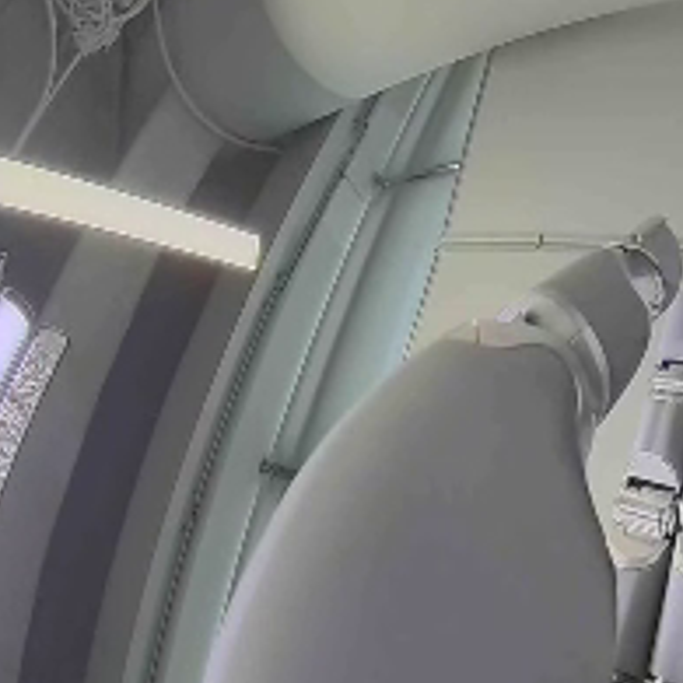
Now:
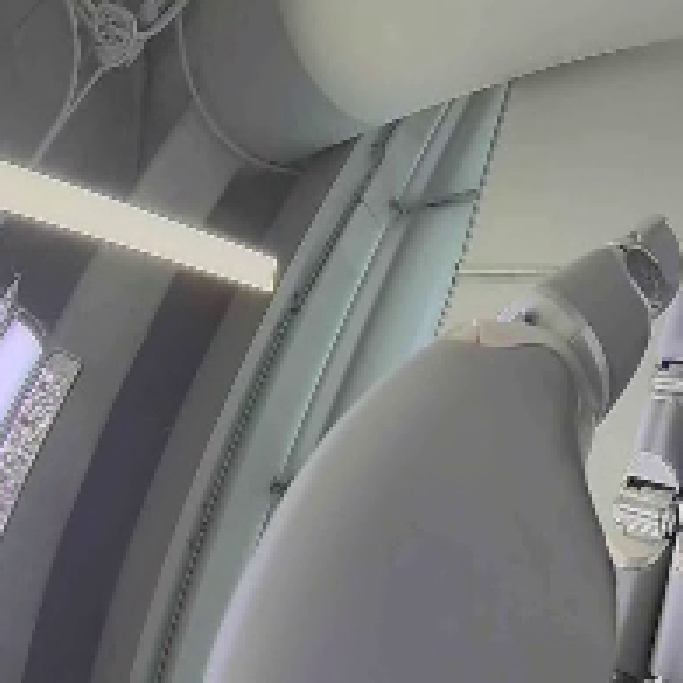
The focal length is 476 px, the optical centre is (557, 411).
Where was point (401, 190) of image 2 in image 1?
[383, 164]
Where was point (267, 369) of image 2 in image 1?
[254, 348]
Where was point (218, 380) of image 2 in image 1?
[205, 361]
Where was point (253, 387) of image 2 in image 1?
[241, 366]
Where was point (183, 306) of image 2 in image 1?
[169, 287]
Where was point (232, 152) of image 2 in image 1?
[213, 132]
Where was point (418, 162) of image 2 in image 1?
[401, 135]
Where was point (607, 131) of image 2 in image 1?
[589, 98]
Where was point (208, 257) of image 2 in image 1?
[192, 238]
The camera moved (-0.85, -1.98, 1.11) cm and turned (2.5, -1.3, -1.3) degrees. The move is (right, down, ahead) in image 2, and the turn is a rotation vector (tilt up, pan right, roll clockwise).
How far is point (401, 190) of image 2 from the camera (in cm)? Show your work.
Same point in image 1: (383, 164)
Lens distortion: too large to triangulate
Estimated depth ~ 209.2 cm
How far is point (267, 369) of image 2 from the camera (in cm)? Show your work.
Same point in image 1: (254, 348)
Lens distortion: too large to triangulate
Estimated depth ~ 172.9 cm
